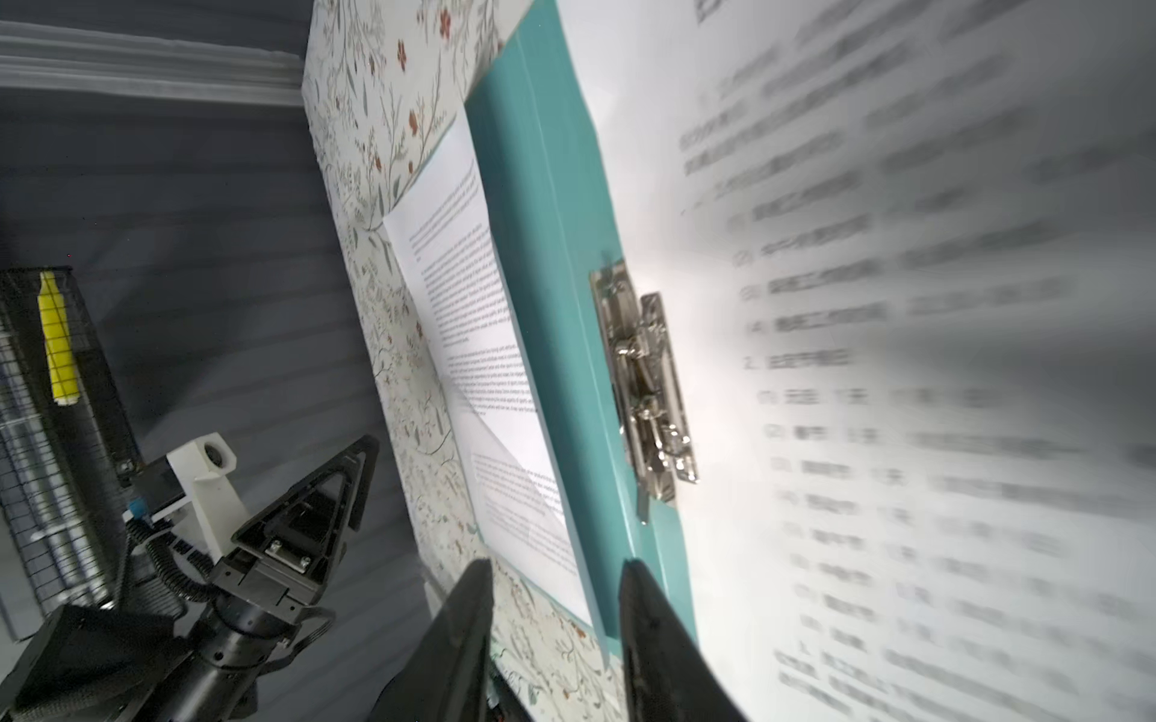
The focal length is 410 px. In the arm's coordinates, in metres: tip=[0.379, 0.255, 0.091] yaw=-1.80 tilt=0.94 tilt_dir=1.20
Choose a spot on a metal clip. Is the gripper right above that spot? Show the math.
Metal clip: pixel (645, 380)
Going straight down, the gripper lands at: (736, 458)
Gap right in the picture ≈ -0.040 m
Gap up in the picture ≈ 0.014 m
Picture right, in the arm's axes = (cos(yaw), sin(yaw)) = (cos(-1.80), sin(-1.80)) = (-0.227, -0.974)
Picture up, in the arm's axes = (-sin(yaw), cos(yaw)) = (0.974, -0.227)
Move = gap right × picture right + gap up × picture up = -0.040 × (-0.227, -0.974) + 0.014 × (0.974, -0.227) = (0.023, 0.036) m
Goal = tip + move = (0.379, 0.255) + (0.023, 0.036) = (0.402, 0.291) m
Length of the move = √(0.023² + 0.036²) = 0.043 m
Lined up (within 0.02 m)? 0.043 ≥ 0.02, so no
